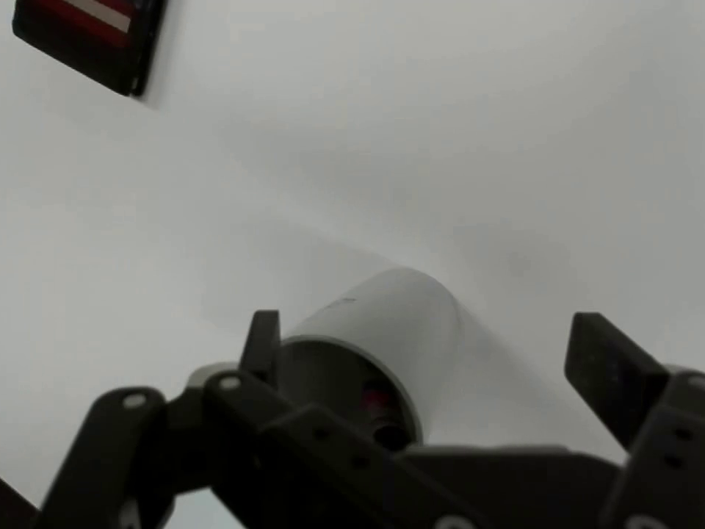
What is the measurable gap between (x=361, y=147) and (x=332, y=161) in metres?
0.021

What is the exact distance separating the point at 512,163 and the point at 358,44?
111 mm

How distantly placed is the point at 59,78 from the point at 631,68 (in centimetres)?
37.9

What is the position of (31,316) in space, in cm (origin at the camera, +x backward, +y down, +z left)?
(-48.5, 4.8, 29.7)

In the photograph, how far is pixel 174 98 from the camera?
36.4cm

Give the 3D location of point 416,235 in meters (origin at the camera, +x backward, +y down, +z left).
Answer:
(-0.331, -0.018, -0.039)

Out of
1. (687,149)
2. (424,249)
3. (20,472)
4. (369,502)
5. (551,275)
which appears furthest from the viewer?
(20,472)

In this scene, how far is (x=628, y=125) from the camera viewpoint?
0.277 meters

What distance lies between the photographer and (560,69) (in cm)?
28.0

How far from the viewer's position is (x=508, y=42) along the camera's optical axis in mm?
285

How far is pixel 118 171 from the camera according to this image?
1.312 feet

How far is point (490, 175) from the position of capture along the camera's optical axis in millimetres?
307

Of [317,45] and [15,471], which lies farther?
[15,471]

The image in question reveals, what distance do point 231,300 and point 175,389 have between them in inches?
4.29

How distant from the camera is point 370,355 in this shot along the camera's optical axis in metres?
0.216

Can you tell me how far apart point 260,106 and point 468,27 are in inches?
5.28

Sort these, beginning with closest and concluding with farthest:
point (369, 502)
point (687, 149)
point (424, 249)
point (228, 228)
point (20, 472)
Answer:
1. point (369, 502)
2. point (687, 149)
3. point (424, 249)
4. point (228, 228)
5. point (20, 472)

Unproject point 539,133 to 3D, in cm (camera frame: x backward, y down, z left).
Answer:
(-29.2, -7.0, -9.9)

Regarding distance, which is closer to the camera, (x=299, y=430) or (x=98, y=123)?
(x=299, y=430)

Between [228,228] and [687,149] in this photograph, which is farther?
[228,228]

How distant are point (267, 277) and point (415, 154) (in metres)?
0.136

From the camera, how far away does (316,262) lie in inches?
14.22

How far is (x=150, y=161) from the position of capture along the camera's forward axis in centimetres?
38.7
